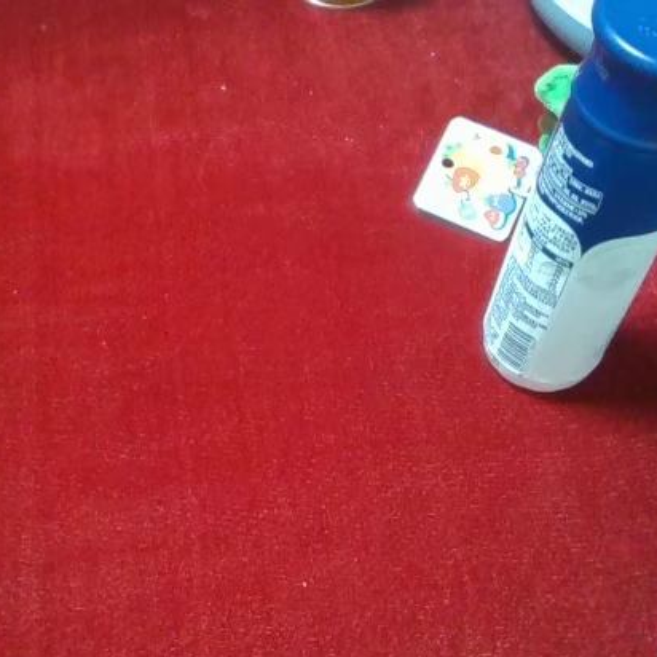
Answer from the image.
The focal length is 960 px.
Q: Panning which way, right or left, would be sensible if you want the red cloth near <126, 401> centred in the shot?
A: Left.
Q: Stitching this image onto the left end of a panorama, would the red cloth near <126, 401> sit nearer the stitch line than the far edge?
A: No.
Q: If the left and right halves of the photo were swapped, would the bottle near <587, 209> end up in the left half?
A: Yes.
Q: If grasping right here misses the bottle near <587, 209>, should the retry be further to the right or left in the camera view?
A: Right.
